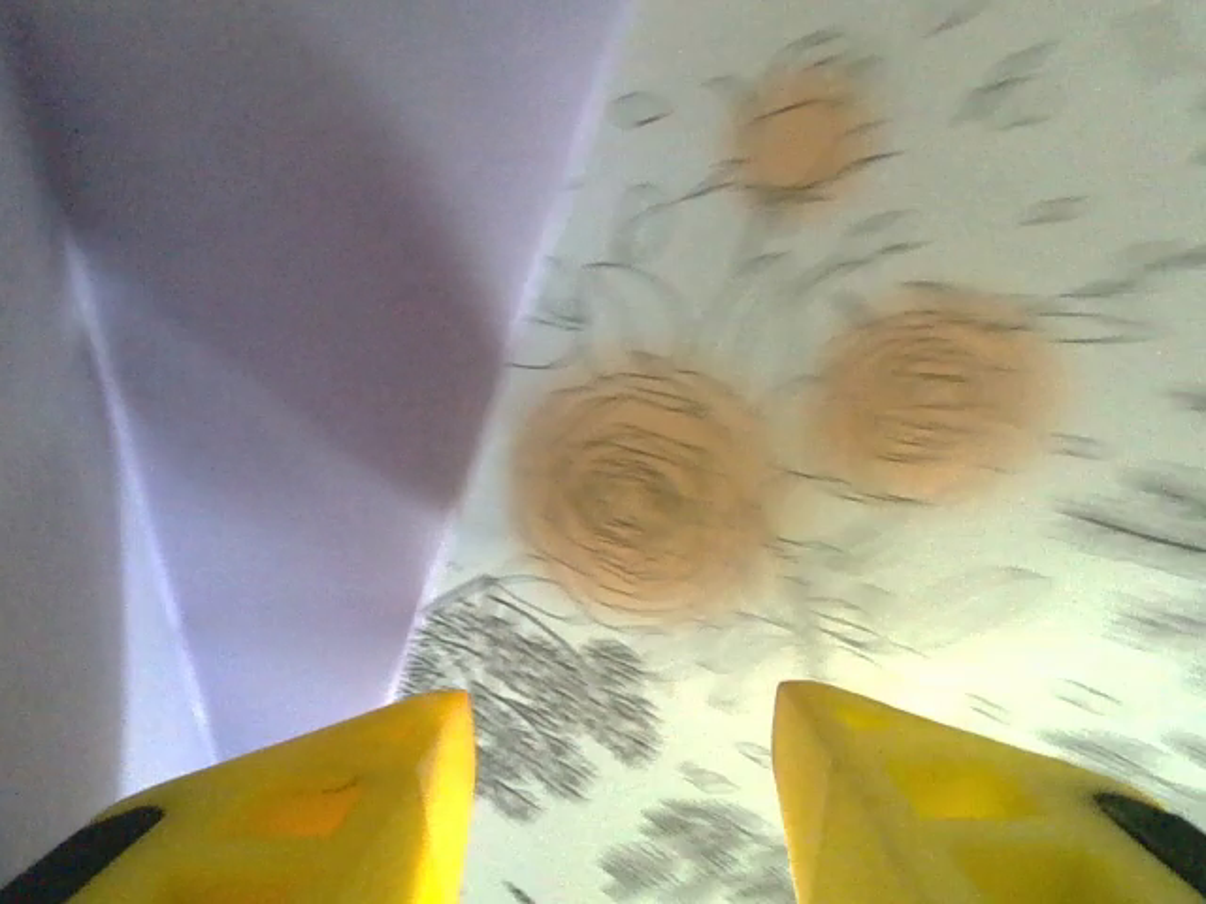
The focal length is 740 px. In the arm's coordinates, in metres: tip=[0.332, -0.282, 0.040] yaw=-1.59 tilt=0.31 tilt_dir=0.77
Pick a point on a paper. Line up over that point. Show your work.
Paper: at (283, 283)
Spot straight below the gripper: (656, 633)
Gap right in the image ≈ -0.054 m
Gap up in the image ≈ 0.056 m
Image right, in the arm's axes = (cos(yaw), sin(yaw)) = (cos(-1.59), sin(-1.59)) = (-0.019, -1.000)
Image up, in the arm's axes = (-sin(yaw), cos(yaw)) = (1.000, -0.019)
Move = gap right * image right + gap up * image up = -0.054 * (-0.019, -1.000) + 0.056 * (1.000, -0.019) = (0.057, 0.053) m
Target = tip + move = (0.332, -0.282) + (0.057, 0.053) = (0.389, -0.229) m
Distance to move = sqrt(0.057^2 + 0.053^2) = 0.078 m
Lined up already (within 0.02 m)? 0.078 >= 0.02, so no
